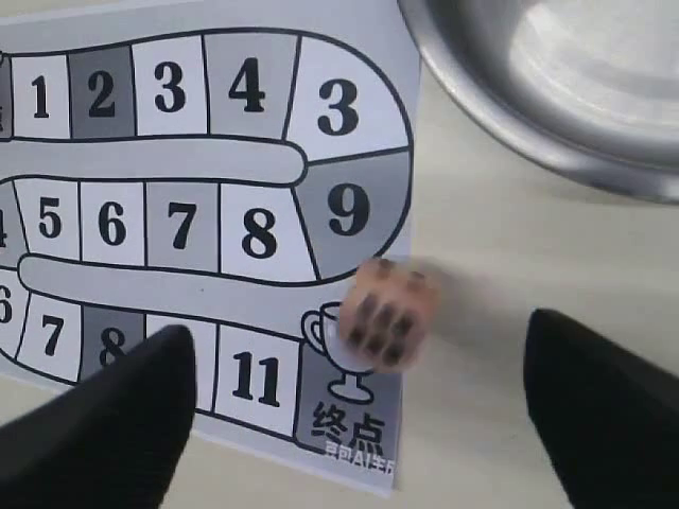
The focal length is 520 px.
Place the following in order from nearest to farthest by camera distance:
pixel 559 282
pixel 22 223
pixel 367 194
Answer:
pixel 559 282, pixel 367 194, pixel 22 223

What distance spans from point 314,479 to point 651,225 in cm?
17.5

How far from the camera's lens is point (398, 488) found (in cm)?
22.3

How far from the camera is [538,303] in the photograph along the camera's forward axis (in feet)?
0.633

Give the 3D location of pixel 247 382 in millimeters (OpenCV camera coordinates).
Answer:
(-44, 71, 252)

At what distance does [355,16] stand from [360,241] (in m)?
0.091

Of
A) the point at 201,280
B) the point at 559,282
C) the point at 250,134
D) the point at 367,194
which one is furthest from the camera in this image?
the point at 201,280

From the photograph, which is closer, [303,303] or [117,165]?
[303,303]

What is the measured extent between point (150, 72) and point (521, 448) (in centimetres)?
23.5

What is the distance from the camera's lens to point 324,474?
23.8cm

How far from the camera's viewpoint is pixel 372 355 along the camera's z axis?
0.203 meters

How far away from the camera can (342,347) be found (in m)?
0.229

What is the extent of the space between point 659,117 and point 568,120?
0.027 metres

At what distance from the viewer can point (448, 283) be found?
0.677 feet

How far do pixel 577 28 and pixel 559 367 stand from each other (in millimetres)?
128

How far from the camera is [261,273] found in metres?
0.242

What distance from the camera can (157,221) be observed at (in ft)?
0.874

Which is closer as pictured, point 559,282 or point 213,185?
point 559,282

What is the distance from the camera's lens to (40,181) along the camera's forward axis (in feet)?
0.981

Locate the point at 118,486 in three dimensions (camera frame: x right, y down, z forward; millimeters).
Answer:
(-35, 40, 84)

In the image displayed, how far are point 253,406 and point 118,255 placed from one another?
0.355ft

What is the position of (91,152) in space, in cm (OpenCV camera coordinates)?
(-13.1, -4.3, 28.0)

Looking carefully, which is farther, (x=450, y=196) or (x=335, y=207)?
(x=335, y=207)
